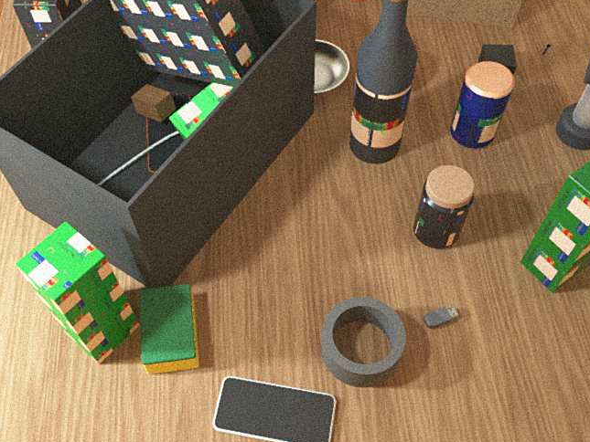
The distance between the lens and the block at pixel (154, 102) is 104.1 cm.
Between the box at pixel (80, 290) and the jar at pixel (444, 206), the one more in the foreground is the box.
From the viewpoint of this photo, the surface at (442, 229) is 92.0 cm away.
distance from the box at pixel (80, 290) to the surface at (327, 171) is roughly 43.1 cm
